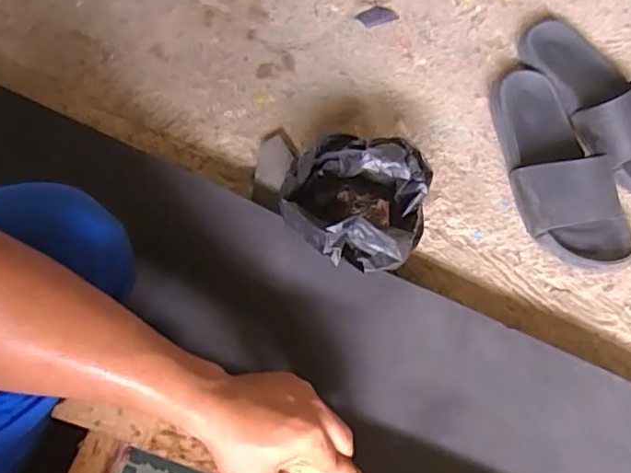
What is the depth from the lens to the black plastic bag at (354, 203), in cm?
61.6
